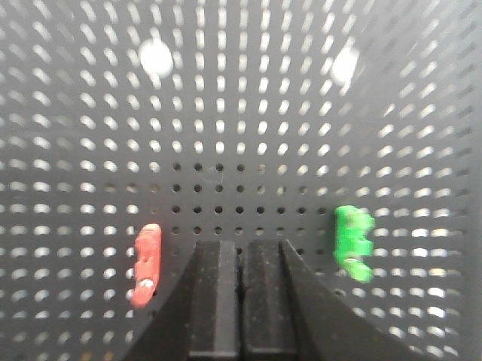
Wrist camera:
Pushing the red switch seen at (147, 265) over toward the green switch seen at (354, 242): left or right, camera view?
right
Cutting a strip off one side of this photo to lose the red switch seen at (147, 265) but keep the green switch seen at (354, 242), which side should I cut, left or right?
left
